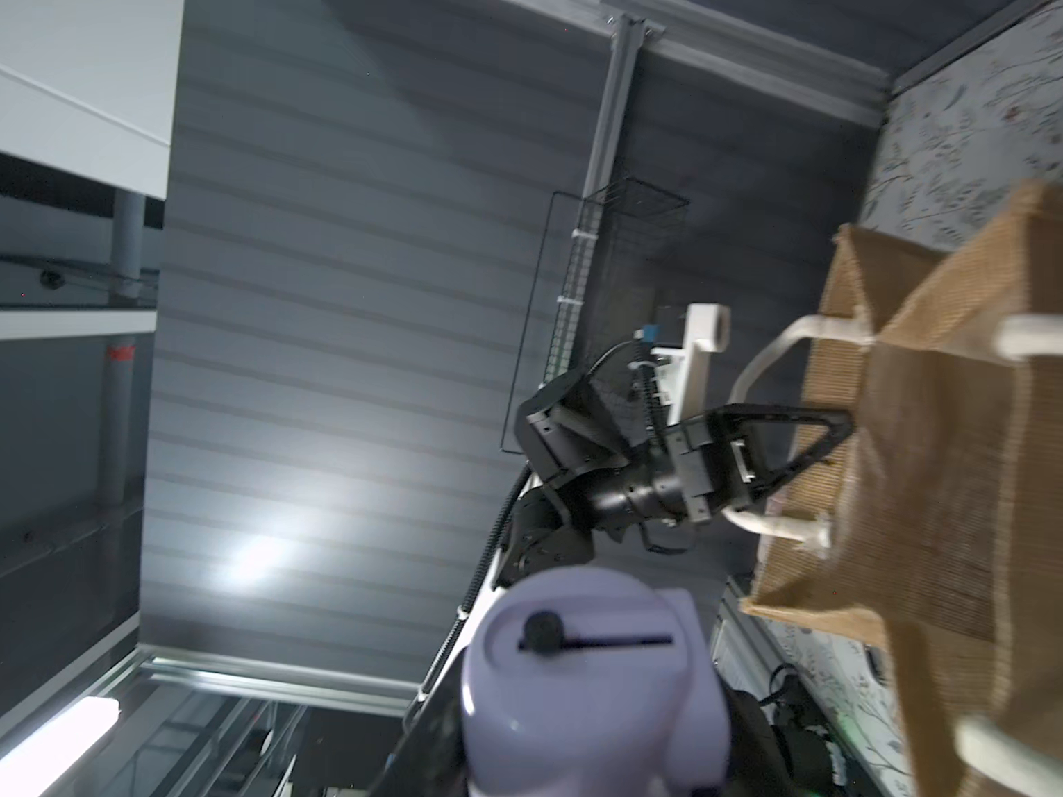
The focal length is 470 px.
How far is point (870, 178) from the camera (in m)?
0.653
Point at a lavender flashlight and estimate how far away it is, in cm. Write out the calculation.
Pixel: (578, 692)
Edge pixels: (459, 699), (726, 699)
Span in the image = 726 - 459 = 267 px
Physical span ≈ 3.8 cm
Depth = focal length * physical span / span in the image = 470 * 3.8 / 267 = 6.7 cm
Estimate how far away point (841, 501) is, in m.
0.299
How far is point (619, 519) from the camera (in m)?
0.361
